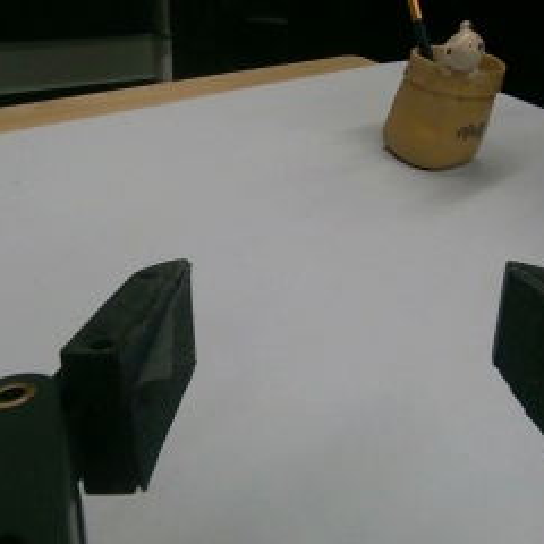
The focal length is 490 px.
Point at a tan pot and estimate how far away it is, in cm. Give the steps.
Location: (438, 119)
Edges: (397, 92), (488, 122)
Size in the image = √((488 − 397)² + (122 − 92)²) = 96 px
Physical size ≈ 7.3 cm
Depth = focal length × physical size ÷ size in the image = 490 × 7.3 ÷ 96 = 37.3 cm
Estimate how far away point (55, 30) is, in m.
1.42
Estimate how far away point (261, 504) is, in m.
0.17
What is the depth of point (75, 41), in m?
1.47
